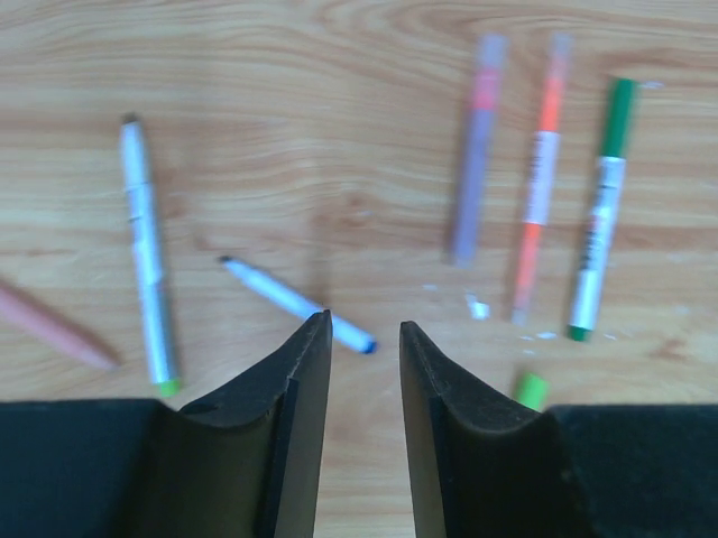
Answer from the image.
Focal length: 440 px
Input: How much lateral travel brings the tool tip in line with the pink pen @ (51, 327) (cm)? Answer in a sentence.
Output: My estimate is 14.8 cm to the left.
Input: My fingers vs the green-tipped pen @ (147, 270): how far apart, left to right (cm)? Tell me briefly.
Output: 10.2 cm to the left, more or less.
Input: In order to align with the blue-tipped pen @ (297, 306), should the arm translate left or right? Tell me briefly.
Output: Left, no doubt.
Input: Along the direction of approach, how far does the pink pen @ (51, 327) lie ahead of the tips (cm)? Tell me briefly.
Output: Around 2.6 cm to go.
